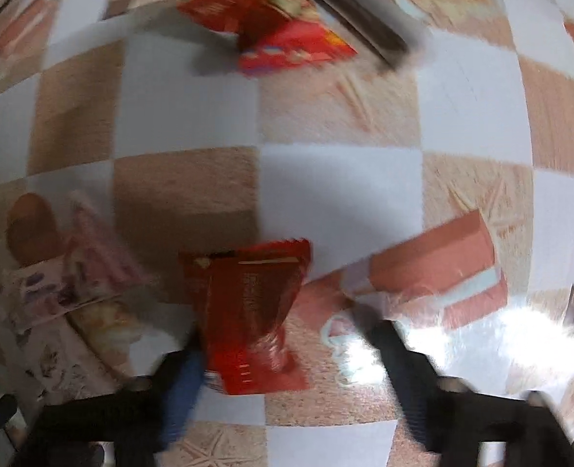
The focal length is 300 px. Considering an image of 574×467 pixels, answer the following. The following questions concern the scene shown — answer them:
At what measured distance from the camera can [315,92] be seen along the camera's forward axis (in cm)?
12.1

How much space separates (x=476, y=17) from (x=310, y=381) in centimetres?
21.8

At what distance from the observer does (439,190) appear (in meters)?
0.123

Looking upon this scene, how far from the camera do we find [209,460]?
139 mm

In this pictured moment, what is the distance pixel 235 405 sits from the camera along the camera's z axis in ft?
0.442

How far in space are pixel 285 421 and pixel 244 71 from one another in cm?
17.1

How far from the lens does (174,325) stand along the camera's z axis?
130 mm

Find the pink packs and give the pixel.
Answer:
[74,275]

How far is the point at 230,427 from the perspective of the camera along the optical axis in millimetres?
136

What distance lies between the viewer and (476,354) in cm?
12.8

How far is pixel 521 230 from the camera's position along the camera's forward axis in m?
0.122

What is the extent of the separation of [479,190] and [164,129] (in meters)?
0.150

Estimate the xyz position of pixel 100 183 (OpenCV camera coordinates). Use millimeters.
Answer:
(-91, -25, 126)

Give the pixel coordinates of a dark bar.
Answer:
(357, 11)

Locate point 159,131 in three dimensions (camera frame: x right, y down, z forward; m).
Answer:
(-0.058, -0.047, 0.124)

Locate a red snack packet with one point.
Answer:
(252, 309)

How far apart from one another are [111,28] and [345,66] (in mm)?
131
